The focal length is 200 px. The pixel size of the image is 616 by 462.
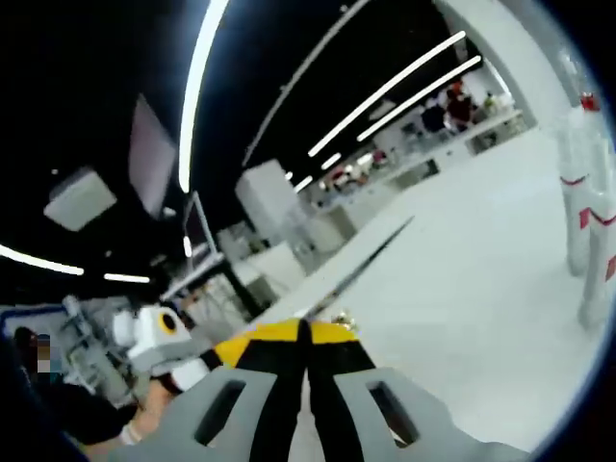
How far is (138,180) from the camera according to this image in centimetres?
77.5

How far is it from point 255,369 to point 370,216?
2.839 meters

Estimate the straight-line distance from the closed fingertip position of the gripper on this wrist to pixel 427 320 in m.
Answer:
0.129

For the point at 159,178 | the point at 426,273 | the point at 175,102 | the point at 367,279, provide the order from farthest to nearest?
the point at 175,102, the point at 159,178, the point at 367,279, the point at 426,273

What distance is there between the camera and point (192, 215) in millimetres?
714

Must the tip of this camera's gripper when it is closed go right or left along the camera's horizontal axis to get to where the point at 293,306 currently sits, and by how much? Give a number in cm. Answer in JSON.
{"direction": "left", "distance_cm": 4.0}

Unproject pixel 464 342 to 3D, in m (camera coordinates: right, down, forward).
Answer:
(0.133, 0.095, 0.114)

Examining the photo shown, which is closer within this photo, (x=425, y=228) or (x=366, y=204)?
(x=425, y=228)

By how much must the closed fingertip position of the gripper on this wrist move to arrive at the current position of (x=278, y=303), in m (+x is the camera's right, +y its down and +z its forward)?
(-0.082, 0.132, 0.369)

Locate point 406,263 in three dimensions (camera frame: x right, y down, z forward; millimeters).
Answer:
(172, 57, 318)

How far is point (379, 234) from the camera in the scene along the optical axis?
0.561 metres

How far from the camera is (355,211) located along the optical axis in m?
2.864

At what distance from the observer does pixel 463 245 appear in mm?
239

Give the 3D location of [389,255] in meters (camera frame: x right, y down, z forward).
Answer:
(0.169, 0.052, 0.390)

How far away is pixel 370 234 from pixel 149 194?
985 millimetres

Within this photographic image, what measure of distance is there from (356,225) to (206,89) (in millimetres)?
2763

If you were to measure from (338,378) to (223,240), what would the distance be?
5635 mm

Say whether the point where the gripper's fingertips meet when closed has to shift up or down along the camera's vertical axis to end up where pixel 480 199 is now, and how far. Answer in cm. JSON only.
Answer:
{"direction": "up", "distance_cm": 12.1}

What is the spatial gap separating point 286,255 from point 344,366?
2024 millimetres

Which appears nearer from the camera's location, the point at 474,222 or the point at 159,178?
the point at 474,222

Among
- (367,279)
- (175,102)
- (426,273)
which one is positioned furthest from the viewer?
(175,102)

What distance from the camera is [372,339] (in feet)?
0.657

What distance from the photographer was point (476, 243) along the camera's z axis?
0.710 feet

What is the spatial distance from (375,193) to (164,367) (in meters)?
2.755

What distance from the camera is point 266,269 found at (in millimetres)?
1930

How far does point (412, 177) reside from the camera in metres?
2.220

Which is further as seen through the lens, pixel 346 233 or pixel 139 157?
pixel 346 233
